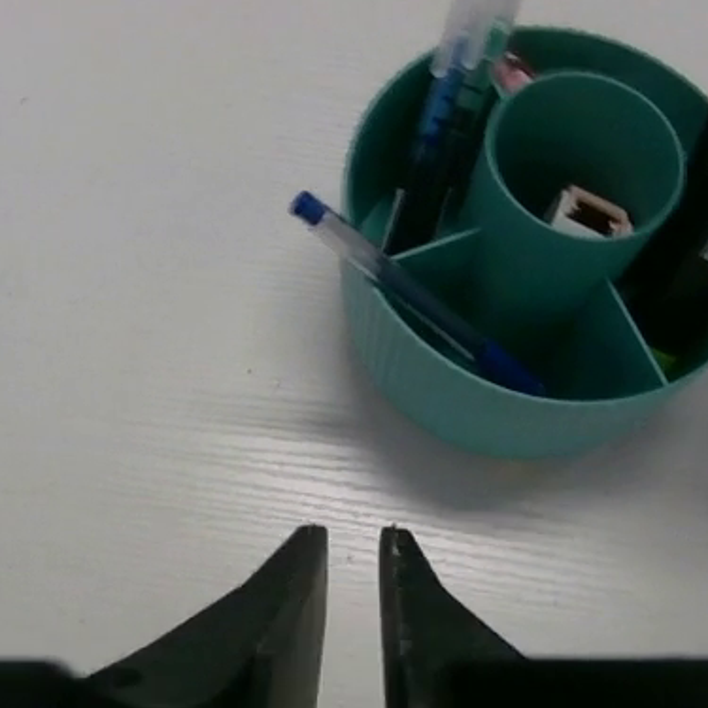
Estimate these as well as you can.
1. The blue pen at pixel column 471, row 338 sits on which side of the fingers, left or right?
A) right B) left
A
2. Estimate the left/right move needed to align the gripper with the teal organiser at pixel column 608, row 119.
A) left by 3.2in B) right by 3.2in
B
3. How much farther forward along the gripper's axis is the blue pen at pixel column 471, row 338 than the fingertips?
A) 4.4in B) 6.5in C) 3.0in
A
4. 10in forward along the gripper axis — would that still leave it short of the teal organiser at pixel column 608, row 119?
A) No B) Yes
A
